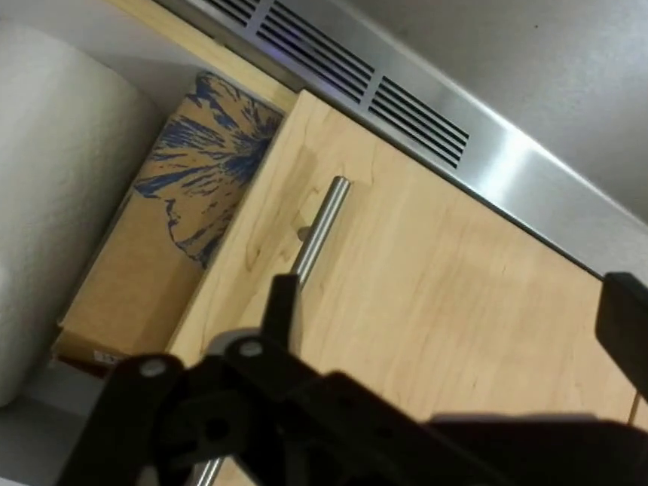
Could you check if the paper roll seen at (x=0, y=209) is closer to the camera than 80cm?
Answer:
Yes
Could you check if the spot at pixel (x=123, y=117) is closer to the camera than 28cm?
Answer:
No
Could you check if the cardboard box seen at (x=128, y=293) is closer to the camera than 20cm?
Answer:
No
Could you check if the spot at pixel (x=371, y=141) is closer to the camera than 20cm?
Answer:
No
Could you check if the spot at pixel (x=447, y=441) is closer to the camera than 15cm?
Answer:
Yes
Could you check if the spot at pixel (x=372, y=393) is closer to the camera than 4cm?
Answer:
No
